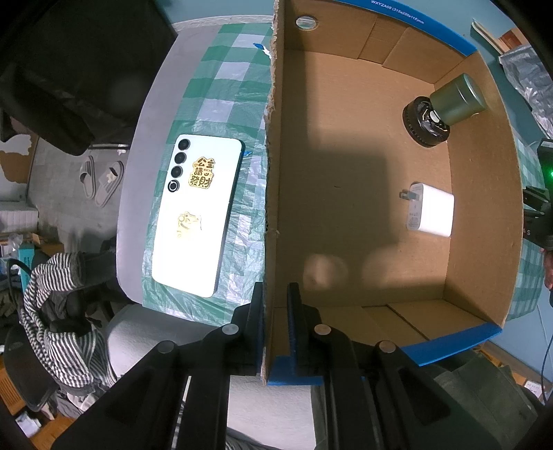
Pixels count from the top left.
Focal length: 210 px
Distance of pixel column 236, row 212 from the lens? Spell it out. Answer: eight inches
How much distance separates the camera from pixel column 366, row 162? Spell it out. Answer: eight inches
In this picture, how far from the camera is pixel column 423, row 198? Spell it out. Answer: seven inches
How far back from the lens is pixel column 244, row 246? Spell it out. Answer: eight inches
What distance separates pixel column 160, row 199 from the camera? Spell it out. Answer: eight inches
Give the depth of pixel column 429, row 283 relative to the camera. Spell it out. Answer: eight inches
